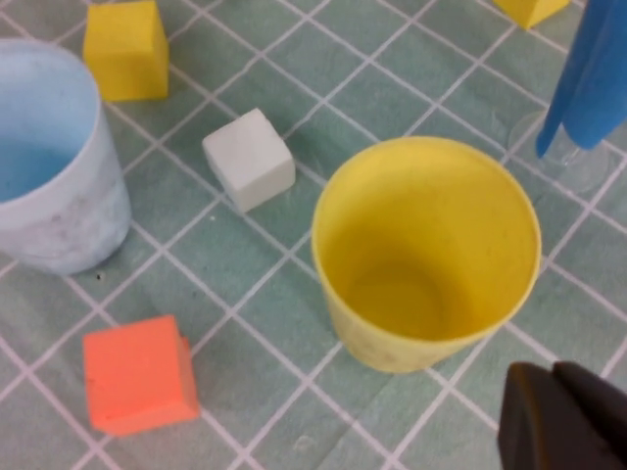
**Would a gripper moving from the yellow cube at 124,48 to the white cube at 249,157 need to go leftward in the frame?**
No

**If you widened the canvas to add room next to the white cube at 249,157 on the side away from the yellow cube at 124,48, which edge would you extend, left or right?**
Right

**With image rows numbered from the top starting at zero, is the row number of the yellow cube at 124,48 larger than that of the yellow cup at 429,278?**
No

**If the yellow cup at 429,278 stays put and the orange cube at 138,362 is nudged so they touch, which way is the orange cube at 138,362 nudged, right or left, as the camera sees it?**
Right

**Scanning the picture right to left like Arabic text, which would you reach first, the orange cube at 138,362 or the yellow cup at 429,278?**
The yellow cup

